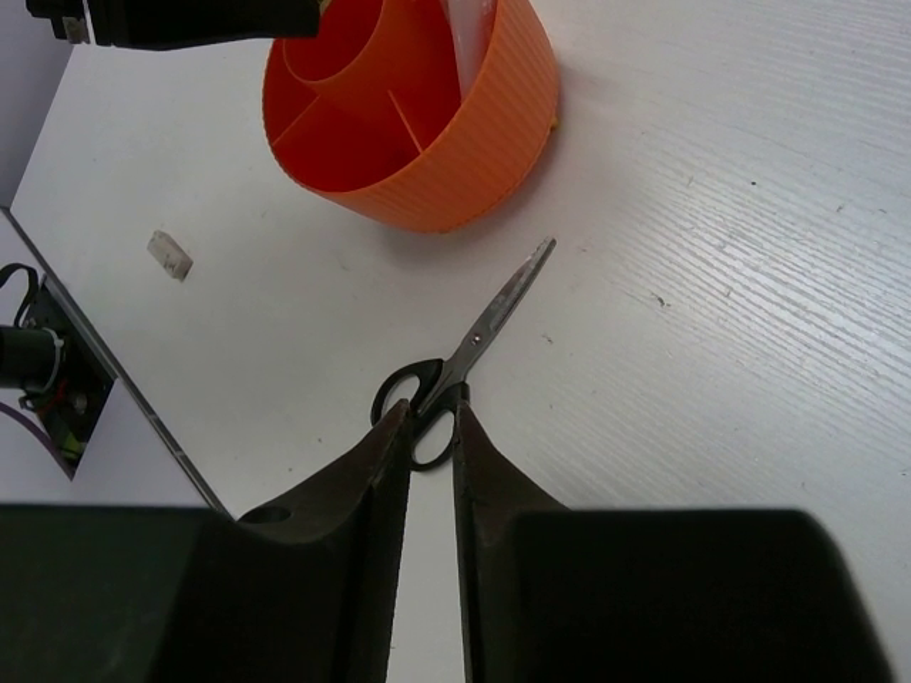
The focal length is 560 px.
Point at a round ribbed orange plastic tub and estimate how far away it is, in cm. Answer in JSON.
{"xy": [367, 127], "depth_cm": 28.8}
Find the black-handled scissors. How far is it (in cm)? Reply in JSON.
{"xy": [441, 377], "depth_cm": 33.5}
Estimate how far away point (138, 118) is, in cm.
56.4
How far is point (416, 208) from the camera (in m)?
0.281
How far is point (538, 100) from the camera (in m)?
0.272
